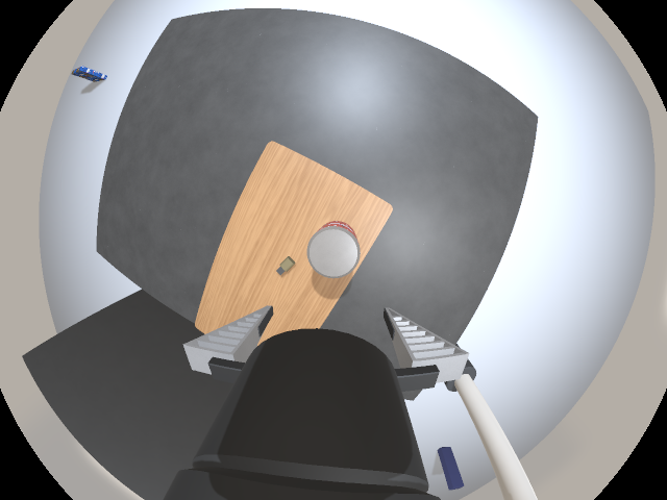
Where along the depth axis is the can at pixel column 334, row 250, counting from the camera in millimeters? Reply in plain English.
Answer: The can at pixel column 334, row 250 sits 304 mm from the camera.
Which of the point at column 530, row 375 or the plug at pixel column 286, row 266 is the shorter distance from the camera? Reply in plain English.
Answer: For the point at column 530, row 375 versus the plug at pixel column 286, row 266, closer to the camera is the plug at pixel column 286, row 266.
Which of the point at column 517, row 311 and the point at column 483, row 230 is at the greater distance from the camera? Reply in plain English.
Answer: Comparing the point at column 483, row 230 and the point at column 517, row 311, the more distant object is the point at column 517, row 311.
